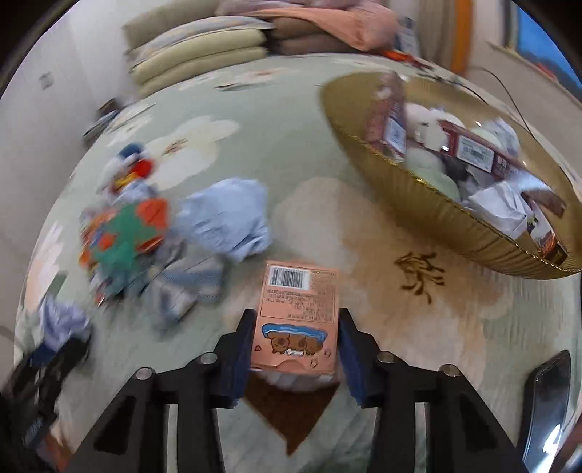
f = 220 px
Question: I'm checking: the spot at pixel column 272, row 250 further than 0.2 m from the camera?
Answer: No.

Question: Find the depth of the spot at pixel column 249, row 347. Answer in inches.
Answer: 3.8 in.

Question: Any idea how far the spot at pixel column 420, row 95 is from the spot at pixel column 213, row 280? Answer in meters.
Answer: 0.264 m.

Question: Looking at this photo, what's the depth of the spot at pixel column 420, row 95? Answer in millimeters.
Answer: 162 mm.

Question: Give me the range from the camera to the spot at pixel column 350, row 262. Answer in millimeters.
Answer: 140 mm.

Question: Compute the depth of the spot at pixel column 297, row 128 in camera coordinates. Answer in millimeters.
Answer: 237 mm.

